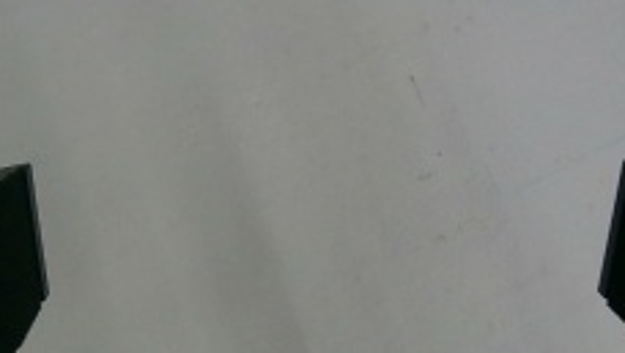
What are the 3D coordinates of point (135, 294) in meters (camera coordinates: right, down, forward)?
(-0.072, 0.048, 0.238)

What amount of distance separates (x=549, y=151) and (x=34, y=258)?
9.41 inches

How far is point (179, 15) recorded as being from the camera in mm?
261

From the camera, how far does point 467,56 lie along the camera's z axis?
0.280m

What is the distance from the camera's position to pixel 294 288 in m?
0.248

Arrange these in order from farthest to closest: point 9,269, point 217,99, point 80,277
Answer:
point 217,99, point 80,277, point 9,269

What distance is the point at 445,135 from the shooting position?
0.271 metres

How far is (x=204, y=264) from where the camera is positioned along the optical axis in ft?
0.800

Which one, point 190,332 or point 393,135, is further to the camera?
point 393,135

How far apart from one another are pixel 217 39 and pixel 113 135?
6.3 cm

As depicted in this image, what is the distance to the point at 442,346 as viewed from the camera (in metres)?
0.254

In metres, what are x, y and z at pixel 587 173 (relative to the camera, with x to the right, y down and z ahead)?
(0.122, -0.002, 0.279)

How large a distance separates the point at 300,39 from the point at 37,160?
0.126m

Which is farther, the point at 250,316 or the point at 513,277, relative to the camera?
the point at 513,277

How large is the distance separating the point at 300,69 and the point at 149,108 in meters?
0.069

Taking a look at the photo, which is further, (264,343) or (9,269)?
(264,343)

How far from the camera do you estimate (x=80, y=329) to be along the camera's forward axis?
0.760 feet

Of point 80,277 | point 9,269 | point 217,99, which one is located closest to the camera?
point 9,269

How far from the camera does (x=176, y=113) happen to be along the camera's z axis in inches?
9.97

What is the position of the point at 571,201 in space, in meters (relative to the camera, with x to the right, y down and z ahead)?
(0.113, 0.010, 0.275)

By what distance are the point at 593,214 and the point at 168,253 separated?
0.610 ft

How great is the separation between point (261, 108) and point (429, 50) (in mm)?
82

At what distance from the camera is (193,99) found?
255mm
